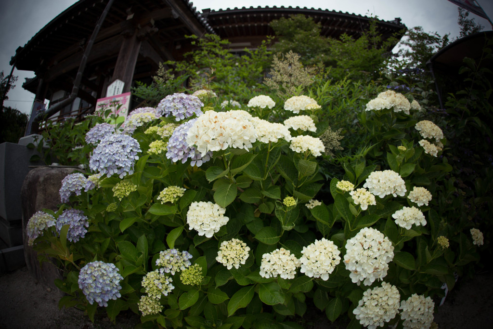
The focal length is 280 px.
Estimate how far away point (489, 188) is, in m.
1.320
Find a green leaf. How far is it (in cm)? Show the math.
Position in the image: (343, 207)
Opposite edges: (336, 194), (351, 228)
Apparent span = sqrt((351 - 336)**2 + (228 - 194)**2) = 37 px
True span ~ 12.0 cm
Depth = focal length * true span / apparent span = 280 * 12.0 / 37 = 90.8 cm
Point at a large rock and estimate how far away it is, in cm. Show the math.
Position in the image: (36, 202)
Opposite edges: (38, 280), (45, 166)
Apparent span = sqrt((45 - 38)**2 + (280 - 166)**2) = 114 px
True span ~ 56.0 cm
Depth = focal length * true span / apparent span = 280 * 56.0 / 114 = 137.5 cm
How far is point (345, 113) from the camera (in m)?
1.518
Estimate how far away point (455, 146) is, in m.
1.473
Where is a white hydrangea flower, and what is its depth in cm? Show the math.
Position in the image: (222, 131)
Opposite edges: (187, 136), (254, 127)
Apparent span = sqrt((254 - 187)**2 + (136 - 127)**2) = 68 px
True span ~ 19.3 cm
Depth = focal length * true span / apparent span = 280 * 19.3 / 68 = 79.5 cm
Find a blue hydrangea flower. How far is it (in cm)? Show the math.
Position in the image: (115, 155)
Opposite edges: (89, 167), (138, 144)
Apparent span = sqrt((138 - 89)**2 + (167 - 144)**2) = 54 px
True span ~ 18.1 cm
Depth = focal length * true span / apparent span = 280 * 18.1 / 54 = 93.9 cm
